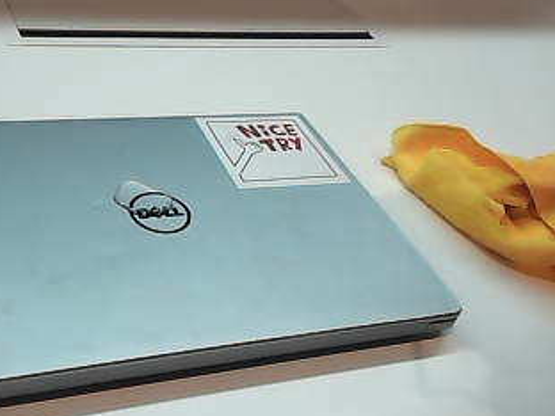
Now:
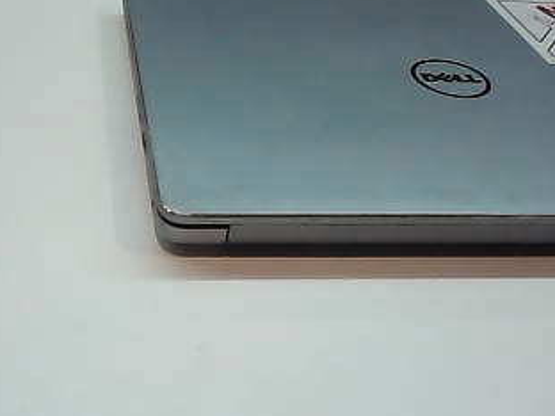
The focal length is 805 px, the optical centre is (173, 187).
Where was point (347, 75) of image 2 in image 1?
[76, 219]
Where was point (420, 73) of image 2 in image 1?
[136, 210]
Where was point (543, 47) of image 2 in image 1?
[236, 171]
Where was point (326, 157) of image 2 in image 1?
[52, 311]
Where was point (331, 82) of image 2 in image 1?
[62, 228]
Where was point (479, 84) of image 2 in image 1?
[182, 217]
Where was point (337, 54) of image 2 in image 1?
[68, 195]
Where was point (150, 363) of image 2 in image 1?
out of view
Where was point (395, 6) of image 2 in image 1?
[122, 136]
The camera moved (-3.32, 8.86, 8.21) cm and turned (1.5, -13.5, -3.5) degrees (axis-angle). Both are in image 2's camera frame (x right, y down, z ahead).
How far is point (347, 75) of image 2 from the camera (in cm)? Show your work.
In image 1: (76, 219)
Lens distortion: small
Without the rotation = (76, 219) rotated by (-1.5, 13.5, 3.5) degrees = (264, 240)
Parallax in y = 240 - 75 = 165 px
Pixels from centre = 240 - 187 = 53 px
Depth = (focal length × move down - pixels from centre × move ahead) / parallax = (805 × 8.86 - 53 × 8.21) / 165 = (7132.3 - 435.13) / 165 = 6697.17 / 165 = 40.6 cm
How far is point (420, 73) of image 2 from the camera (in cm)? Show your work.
In image 1: (136, 210)
Lens distortion: small
Without the rotation = (136, 210) rotated by (-1.5, 13.5, 3.5) degrees = (325, 235)
Parallax in y = 235 - 73 = 162 px
Pixels from centre = 235 - 187 = 48 px
Depth = (focal length × move down - pixels from centre × move ahead) / parallax = (805 × 8.86 - 48 × 8.21) / 162 = (7132.3 - 394.08) / 162 = 6738.22 / 162 = 41.6 cm
